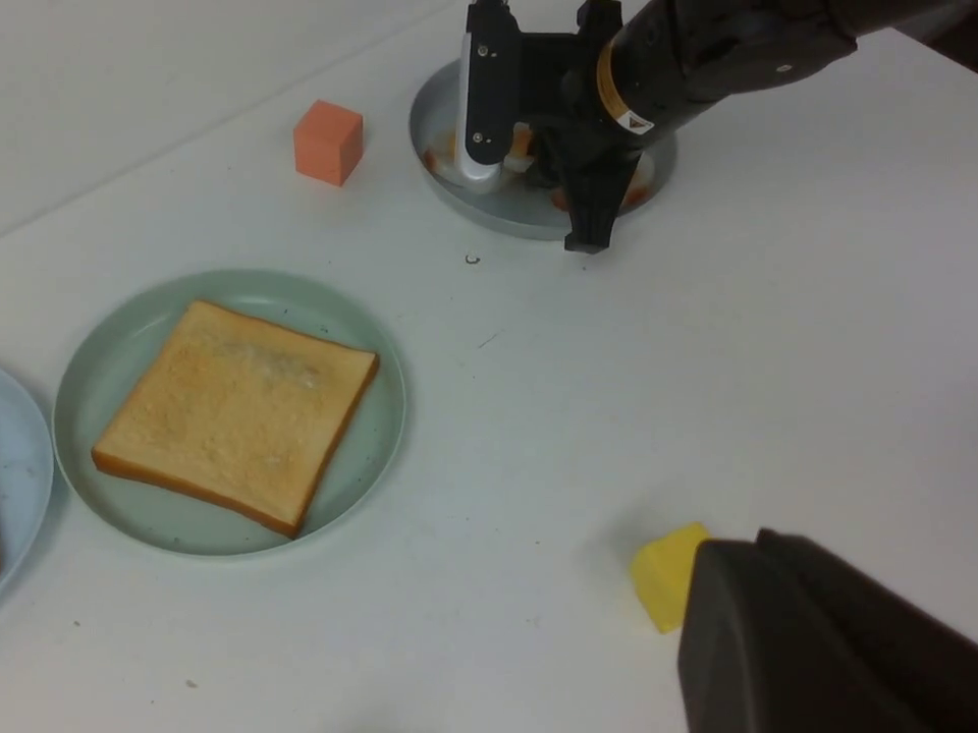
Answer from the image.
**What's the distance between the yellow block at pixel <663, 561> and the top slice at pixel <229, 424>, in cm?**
23.0 centimetres

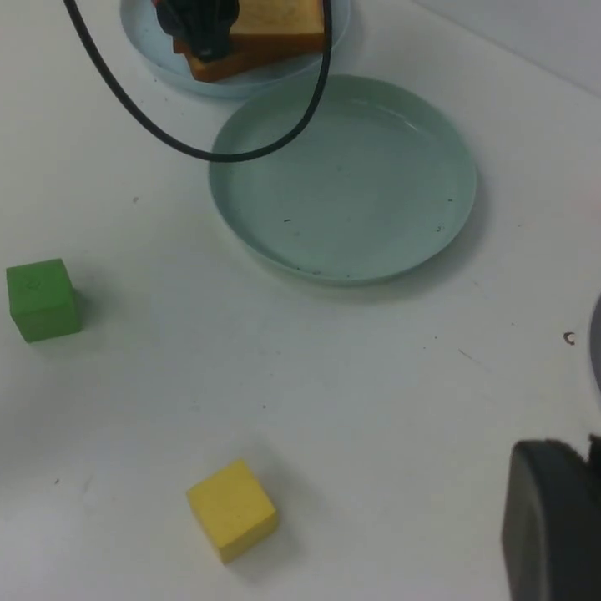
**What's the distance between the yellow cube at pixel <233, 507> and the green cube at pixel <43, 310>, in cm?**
16.7 centimetres

